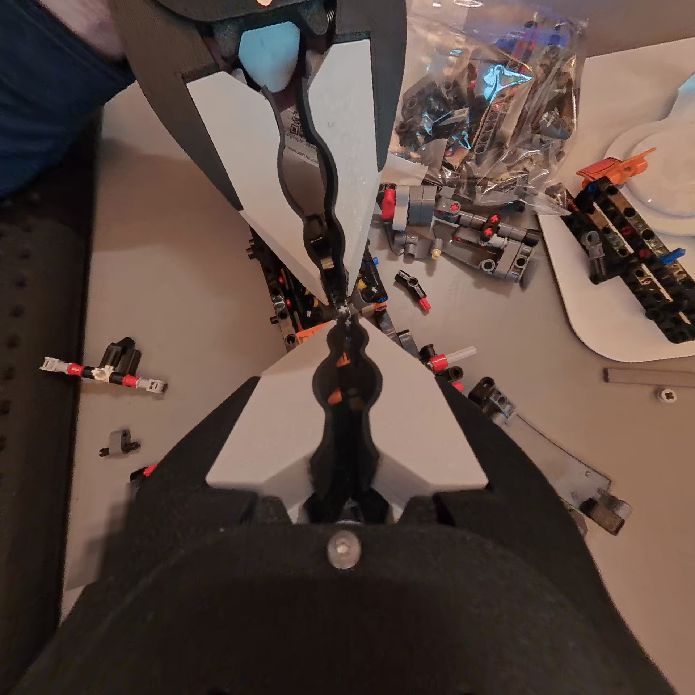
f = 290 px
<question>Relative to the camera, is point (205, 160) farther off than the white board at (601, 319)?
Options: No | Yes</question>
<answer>No</answer>
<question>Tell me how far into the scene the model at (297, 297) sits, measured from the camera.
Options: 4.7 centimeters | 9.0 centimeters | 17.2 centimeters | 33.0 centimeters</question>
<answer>17.2 centimeters</answer>
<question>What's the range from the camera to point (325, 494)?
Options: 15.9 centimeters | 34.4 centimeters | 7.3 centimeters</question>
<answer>15.9 centimeters</answer>
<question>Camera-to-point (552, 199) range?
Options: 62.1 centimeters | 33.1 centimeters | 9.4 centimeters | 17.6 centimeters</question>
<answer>17.6 centimeters</answer>
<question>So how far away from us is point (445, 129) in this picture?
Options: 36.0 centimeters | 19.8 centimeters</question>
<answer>19.8 centimeters</answer>
